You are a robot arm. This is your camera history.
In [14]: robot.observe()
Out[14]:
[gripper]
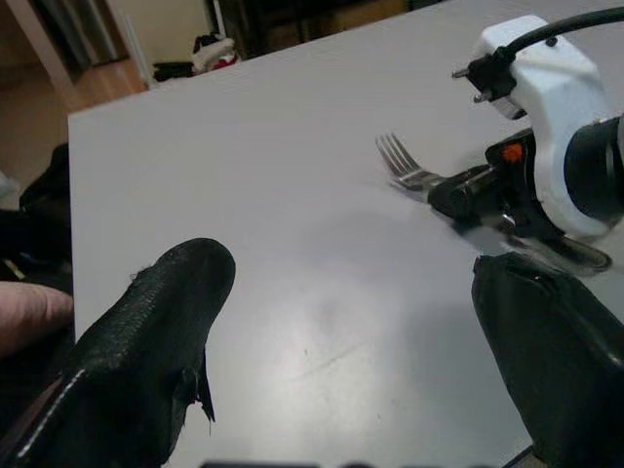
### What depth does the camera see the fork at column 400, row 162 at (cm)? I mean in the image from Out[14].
34.7 cm

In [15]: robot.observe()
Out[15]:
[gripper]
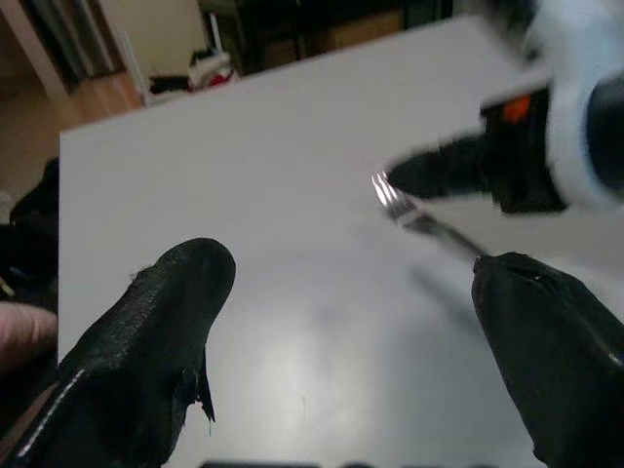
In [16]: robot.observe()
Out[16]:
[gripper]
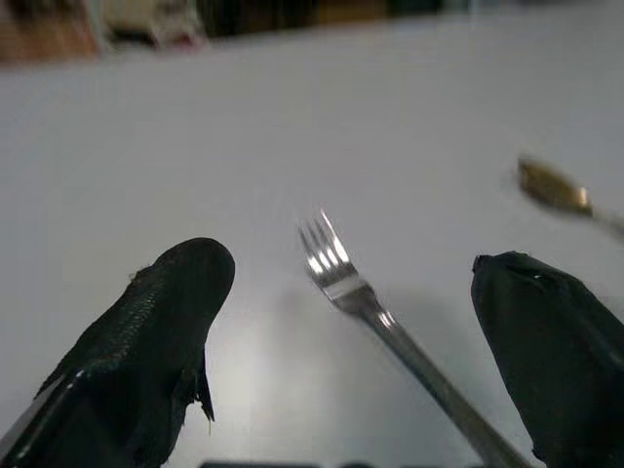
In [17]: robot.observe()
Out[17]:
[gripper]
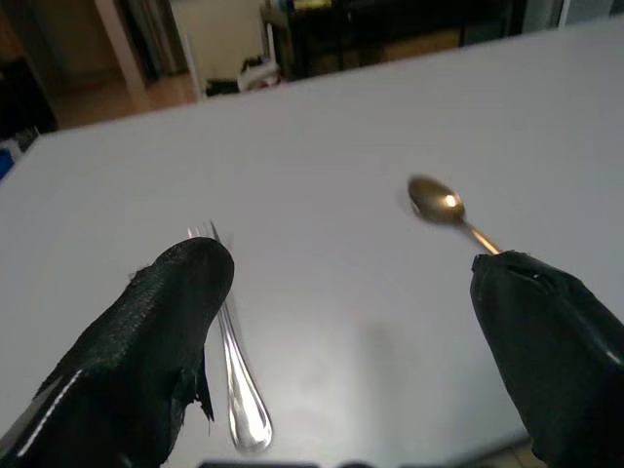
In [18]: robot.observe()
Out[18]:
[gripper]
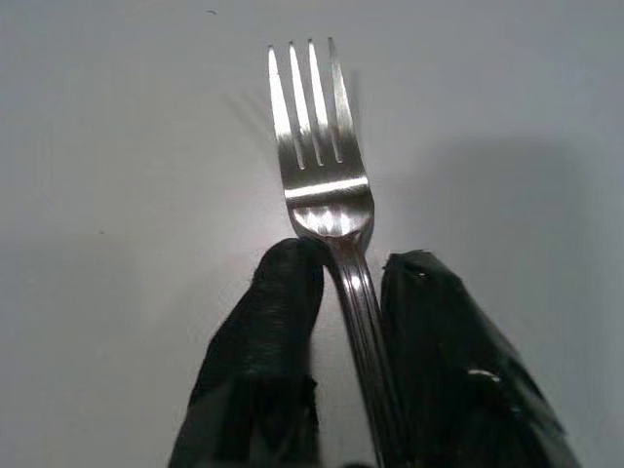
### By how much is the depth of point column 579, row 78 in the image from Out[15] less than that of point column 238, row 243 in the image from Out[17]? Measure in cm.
18.8 cm

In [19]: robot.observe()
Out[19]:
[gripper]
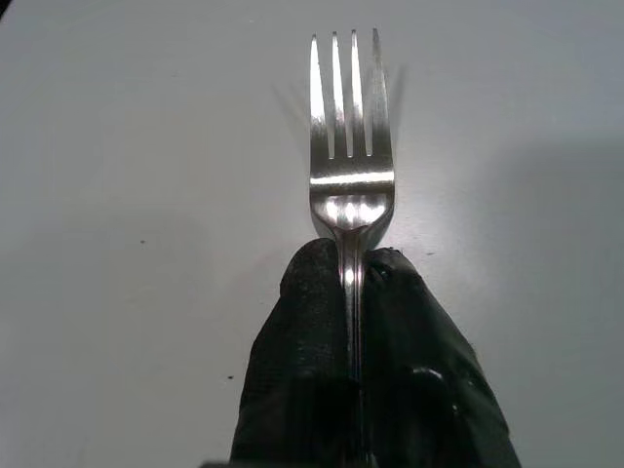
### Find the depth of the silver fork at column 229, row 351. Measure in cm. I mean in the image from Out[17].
23.2 cm

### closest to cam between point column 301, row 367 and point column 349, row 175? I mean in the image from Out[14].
point column 301, row 367

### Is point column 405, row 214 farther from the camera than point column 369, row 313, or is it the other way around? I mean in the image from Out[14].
point column 405, row 214

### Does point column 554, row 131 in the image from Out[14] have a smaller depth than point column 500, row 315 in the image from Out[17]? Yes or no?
no

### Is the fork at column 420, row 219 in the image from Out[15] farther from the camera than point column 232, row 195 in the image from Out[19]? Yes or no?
yes

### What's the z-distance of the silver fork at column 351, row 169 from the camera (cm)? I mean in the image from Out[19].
11.2 cm

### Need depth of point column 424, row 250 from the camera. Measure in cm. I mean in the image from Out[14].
26.2 cm

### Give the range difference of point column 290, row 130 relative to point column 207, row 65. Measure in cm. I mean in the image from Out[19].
-2.2 cm

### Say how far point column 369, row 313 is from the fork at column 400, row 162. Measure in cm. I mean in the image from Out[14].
16.4 cm

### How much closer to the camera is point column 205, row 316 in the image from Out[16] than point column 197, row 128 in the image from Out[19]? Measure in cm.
5.3 cm

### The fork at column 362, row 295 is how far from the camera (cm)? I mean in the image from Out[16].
22.2 cm

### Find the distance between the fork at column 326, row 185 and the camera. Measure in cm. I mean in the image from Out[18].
10.8 cm

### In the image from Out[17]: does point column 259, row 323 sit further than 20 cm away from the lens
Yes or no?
yes

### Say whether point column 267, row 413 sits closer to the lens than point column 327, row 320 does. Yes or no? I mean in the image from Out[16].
yes

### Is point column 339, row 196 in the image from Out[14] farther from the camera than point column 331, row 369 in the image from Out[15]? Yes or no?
yes

